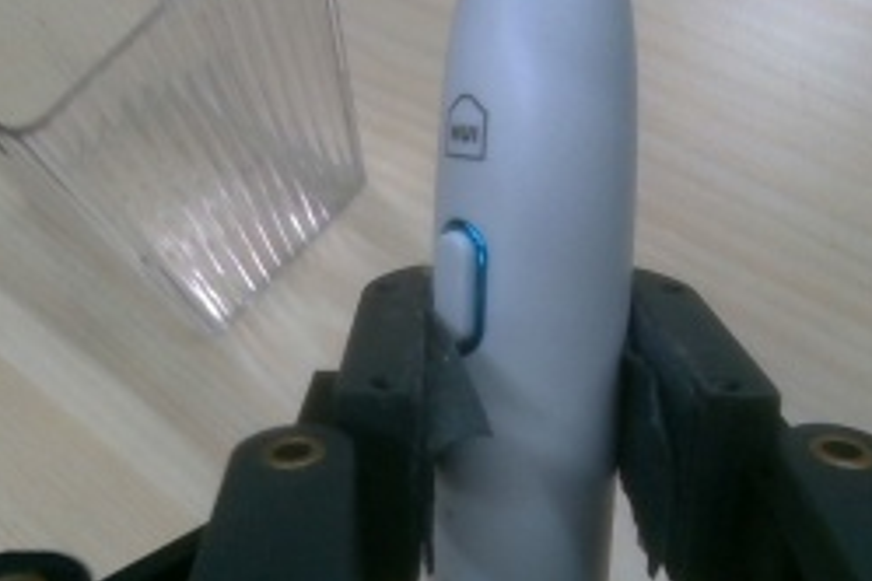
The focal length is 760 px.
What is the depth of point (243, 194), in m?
0.208
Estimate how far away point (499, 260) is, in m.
0.084
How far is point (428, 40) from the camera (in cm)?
29.6
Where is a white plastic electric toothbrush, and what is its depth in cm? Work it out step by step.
Position in the image: (537, 169)
Opposite edges: (437, 273), (629, 279)
Size in the image = √((629 − 437)² + (279 − 273)²) = 192 px
Physical size ≈ 2.2 cm
Depth = focal length × physical size ÷ size in the image = 760 × 2.2 ÷ 192 = 8.7 cm
